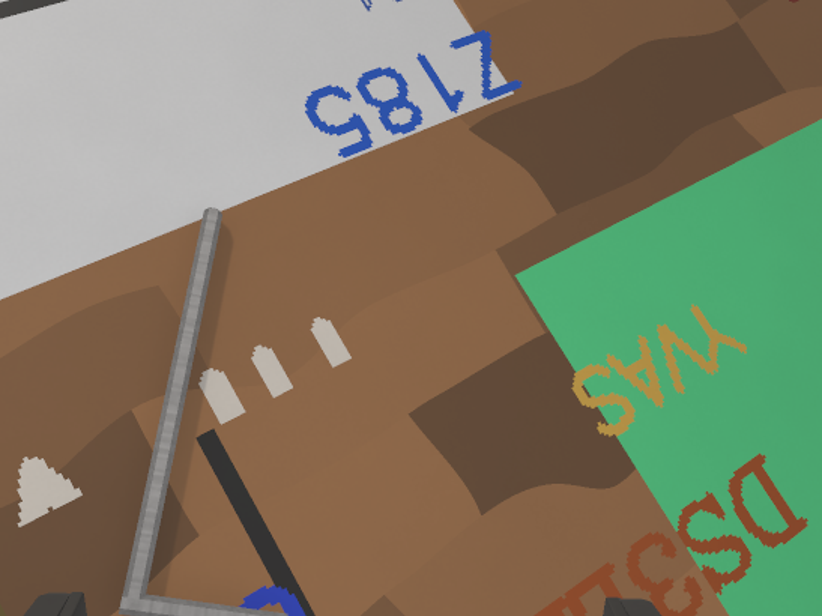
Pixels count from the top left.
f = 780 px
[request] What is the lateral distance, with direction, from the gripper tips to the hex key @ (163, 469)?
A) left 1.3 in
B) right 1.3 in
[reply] A)
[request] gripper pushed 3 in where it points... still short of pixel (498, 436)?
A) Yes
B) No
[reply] B)
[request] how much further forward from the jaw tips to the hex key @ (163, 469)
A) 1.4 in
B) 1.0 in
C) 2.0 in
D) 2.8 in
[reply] B)
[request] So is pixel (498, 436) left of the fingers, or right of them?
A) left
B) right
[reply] B)
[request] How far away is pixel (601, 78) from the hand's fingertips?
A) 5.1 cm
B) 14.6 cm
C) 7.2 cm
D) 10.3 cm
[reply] B)
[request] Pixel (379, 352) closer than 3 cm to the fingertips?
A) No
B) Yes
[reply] A)
